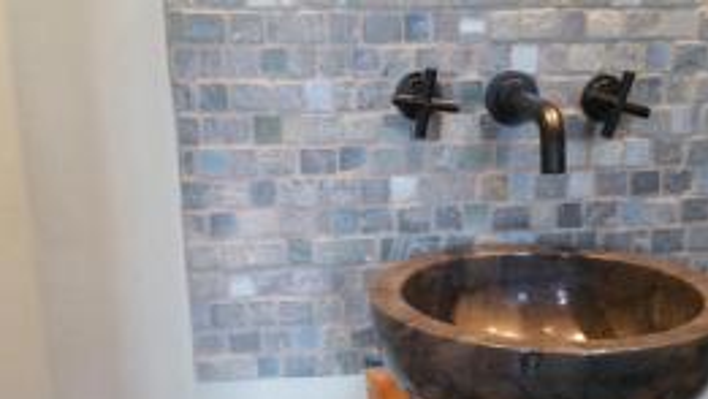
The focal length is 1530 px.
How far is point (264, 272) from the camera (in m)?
1.952
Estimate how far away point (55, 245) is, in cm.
190.8
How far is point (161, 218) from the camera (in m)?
1.920
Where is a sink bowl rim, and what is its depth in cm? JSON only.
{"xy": [655, 340], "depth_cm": 153.6}
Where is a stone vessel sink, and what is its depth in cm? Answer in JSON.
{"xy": [552, 343], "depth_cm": 153.1}
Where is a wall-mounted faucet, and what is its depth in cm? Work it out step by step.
Position in the image: (530, 109)
Edges: (497, 77), (565, 169)
Apparent size = sqrt((565 - 497)^2 + (169 - 77)^2) = 114 px
Real size ≈ 13.9 cm
Distance = focal length * real size / apparent size = 1530 * 13.9 / 114 = 186.6 cm
